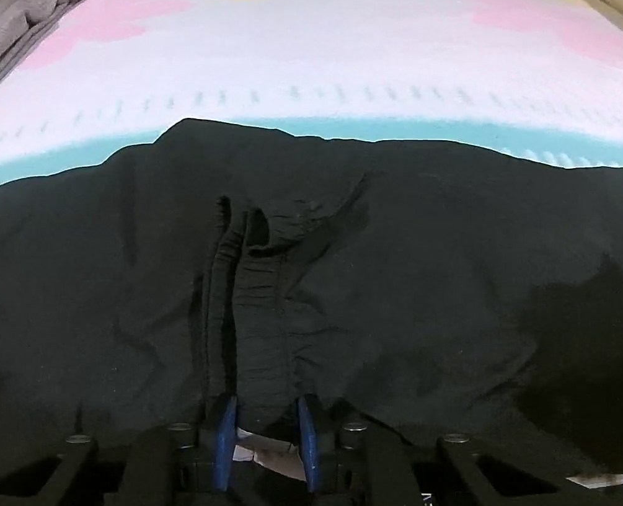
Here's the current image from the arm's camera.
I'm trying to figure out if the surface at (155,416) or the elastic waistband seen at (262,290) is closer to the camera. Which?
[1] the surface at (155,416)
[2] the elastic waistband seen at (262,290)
1
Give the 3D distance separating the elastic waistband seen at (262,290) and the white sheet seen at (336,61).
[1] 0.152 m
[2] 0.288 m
2
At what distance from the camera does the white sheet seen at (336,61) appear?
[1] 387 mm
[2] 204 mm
1
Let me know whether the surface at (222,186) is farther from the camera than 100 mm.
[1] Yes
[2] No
1
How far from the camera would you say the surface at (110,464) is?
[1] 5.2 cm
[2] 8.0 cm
2
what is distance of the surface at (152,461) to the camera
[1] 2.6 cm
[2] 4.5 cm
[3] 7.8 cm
3
